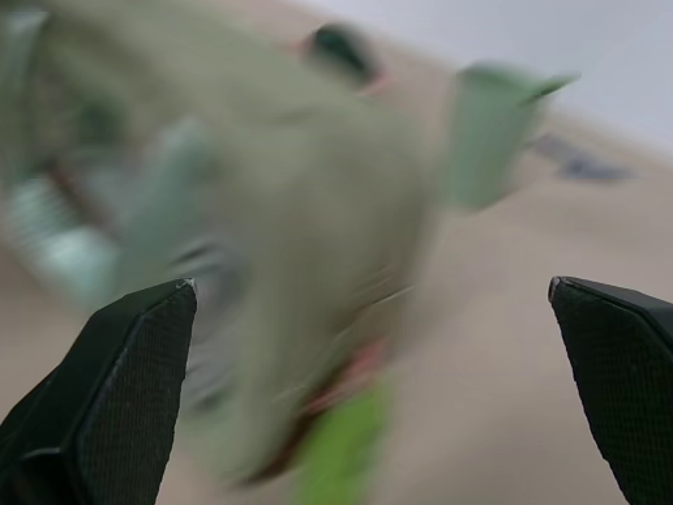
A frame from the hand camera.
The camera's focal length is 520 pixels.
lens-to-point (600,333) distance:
8.6 centimetres.
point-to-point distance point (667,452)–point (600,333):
2.1 centimetres.
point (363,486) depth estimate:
21.8 centimetres.
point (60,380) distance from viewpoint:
6.5 centimetres.
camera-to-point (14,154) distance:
27.1 centimetres.
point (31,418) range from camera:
6.0 centimetres.
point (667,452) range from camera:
7.1 centimetres.
